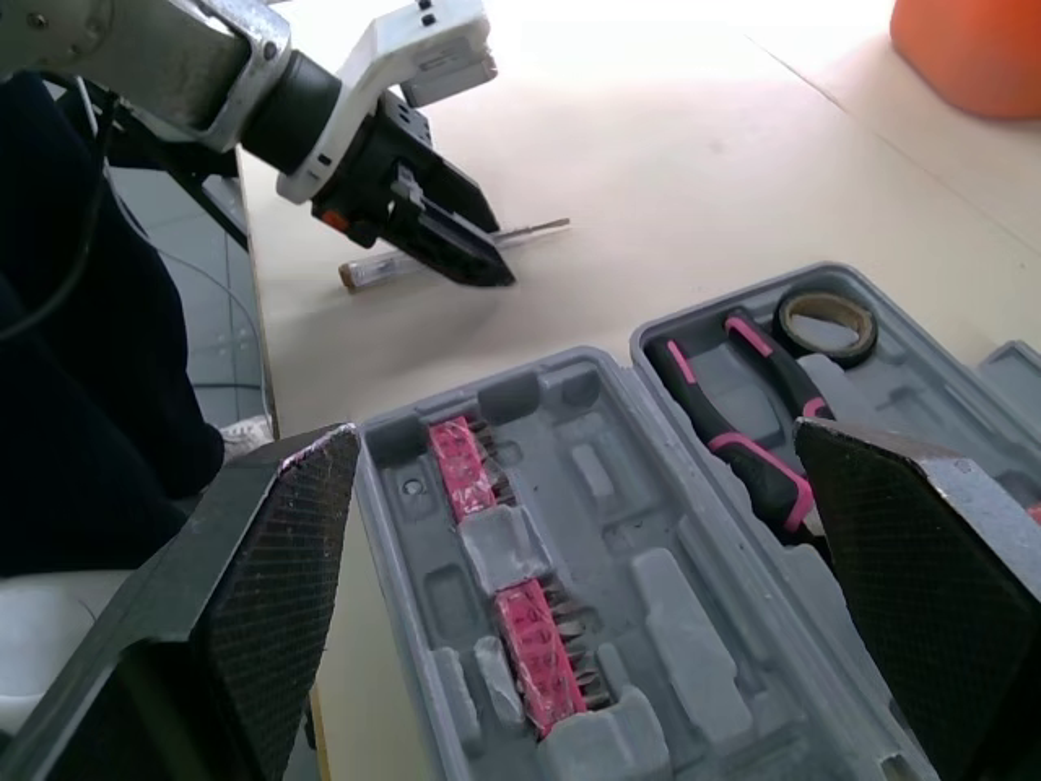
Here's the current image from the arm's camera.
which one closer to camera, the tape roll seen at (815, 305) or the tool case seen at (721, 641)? I'd say the tool case.
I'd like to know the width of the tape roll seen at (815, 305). Around 4.4 cm, I'd say.
